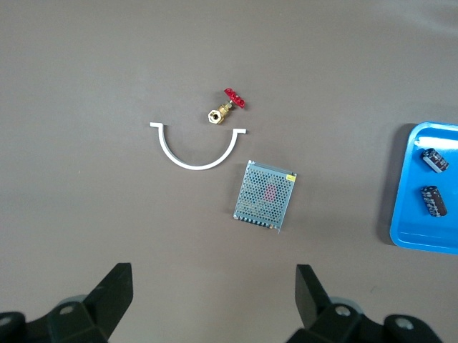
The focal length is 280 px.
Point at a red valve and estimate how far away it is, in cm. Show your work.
Position in the image: (236, 99)
Endpoints: (226, 89), (243, 106)
Span in the image = sqrt((243 - 226)^2 + (106 - 89)^2) = 24 px
Actual span: about 4.7 cm
Depth = focal length * actual span / span in the image = 280 * 4.7 / 24 = 54.8 cm
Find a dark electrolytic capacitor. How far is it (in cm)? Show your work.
Position in the image: (433, 200)
Endpoints: (427, 186), (440, 216)
Span in the image = sqrt((440 - 427)^2 + (216 - 186)^2) = 33 px
Actual span: about 6.6 cm
Depth = focal length * actual span / span in the image = 280 * 6.6 / 33 = 56.0 cm
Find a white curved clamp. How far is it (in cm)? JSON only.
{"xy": [159, 125], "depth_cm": 56.9}
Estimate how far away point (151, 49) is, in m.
0.573
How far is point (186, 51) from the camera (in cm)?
57.2
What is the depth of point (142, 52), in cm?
57.5
